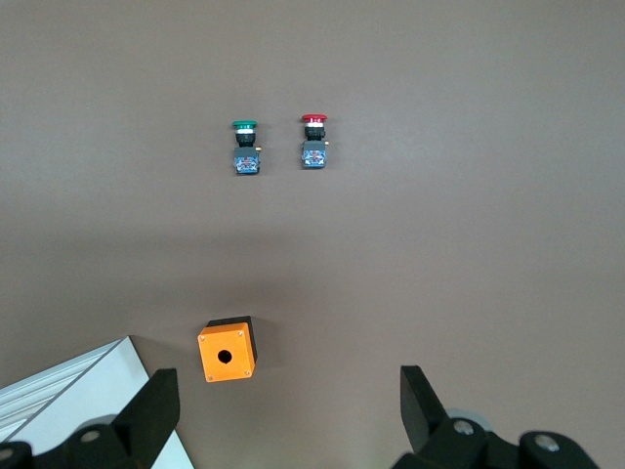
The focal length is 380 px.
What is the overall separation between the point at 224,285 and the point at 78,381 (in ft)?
0.773

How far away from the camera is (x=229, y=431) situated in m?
0.667

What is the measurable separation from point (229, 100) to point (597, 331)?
2.352ft

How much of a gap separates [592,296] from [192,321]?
0.671 m

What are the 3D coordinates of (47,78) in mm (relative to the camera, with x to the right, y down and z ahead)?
(-412, -243, 577)

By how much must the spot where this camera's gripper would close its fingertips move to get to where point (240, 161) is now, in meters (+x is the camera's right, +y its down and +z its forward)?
(-0.101, -0.172, 0.406)

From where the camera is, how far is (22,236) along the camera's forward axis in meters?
0.613

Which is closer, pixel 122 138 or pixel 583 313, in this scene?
pixel 122 138

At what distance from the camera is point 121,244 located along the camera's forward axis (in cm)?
61.6

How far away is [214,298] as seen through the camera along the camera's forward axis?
629mm

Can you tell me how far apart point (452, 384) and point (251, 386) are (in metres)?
0.349

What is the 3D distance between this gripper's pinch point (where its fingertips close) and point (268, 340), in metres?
0.496

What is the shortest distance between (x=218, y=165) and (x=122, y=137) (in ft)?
0.513

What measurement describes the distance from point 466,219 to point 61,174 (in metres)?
0.655

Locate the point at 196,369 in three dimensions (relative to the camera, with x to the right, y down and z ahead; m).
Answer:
(-0.203, 0.230, 0.648)

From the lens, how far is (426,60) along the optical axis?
0.572m

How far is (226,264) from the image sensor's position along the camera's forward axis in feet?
2.036

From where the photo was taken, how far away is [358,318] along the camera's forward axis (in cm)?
63.4

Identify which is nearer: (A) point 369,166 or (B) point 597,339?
(A) point 369,166

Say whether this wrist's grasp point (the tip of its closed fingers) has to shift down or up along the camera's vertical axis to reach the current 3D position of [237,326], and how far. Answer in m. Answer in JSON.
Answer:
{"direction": "down", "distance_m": 0.082}

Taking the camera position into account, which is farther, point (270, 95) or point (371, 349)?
point (371, 349)

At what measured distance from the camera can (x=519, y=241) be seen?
613 mm

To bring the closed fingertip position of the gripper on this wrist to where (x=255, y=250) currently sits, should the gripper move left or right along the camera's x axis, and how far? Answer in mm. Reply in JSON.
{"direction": "left", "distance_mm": 86}

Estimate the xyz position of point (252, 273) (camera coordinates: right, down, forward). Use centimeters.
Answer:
(-10.2, 6.1, 62.3)

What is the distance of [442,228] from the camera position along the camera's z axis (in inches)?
24.05
